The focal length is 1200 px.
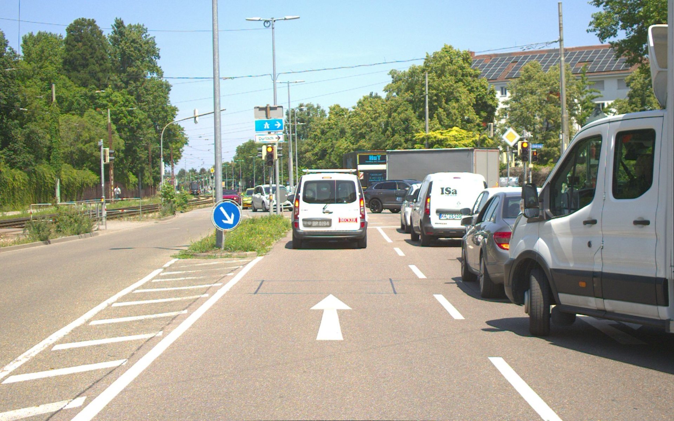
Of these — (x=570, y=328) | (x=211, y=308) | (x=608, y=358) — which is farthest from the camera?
(x=211, y=308)

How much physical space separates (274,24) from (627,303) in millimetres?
42602

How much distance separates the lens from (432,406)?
8290 millimetres

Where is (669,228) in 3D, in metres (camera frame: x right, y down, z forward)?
(2.79, 0.18, 10.02)

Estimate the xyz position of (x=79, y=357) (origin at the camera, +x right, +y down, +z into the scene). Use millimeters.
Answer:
(-2222, 1309, 10484)

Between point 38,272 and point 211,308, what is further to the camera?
point 38,272

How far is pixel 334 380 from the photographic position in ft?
30.6

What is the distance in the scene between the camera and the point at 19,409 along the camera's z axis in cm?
808

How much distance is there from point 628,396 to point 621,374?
1063 mm

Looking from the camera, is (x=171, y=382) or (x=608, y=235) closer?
(x=171, y=382)

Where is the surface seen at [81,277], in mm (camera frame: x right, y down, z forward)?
(-4249, 1190, 20188)

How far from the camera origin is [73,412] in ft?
26.2

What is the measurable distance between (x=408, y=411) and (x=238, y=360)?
2.67 metres

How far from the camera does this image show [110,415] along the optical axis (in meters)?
7.91

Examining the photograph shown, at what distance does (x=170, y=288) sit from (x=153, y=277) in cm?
234

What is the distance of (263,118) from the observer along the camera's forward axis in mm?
49588

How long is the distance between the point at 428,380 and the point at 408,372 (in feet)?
1.53

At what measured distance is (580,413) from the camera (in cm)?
807

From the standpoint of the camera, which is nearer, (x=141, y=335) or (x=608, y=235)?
(x=608, y=235)

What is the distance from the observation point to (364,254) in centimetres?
2586

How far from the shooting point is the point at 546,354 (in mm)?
11063

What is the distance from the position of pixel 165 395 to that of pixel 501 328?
5.16 metres

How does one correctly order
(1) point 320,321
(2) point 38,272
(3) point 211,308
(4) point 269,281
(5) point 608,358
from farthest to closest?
1. (2) point 38,272
2. (4) point 269,281
3. (3) point 211,308
4. (1) point 320,321
5. (5) point 608,358
